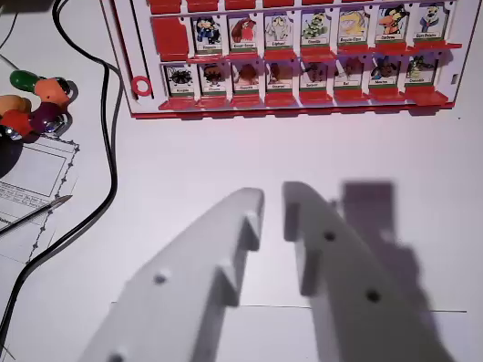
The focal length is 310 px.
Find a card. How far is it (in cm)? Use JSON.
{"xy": [354, 20], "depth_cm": 26.4}
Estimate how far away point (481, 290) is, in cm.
25.5
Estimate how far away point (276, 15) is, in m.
0.265
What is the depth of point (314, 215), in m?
0.086
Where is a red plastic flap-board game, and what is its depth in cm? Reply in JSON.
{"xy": [222, 34], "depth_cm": 27.5}
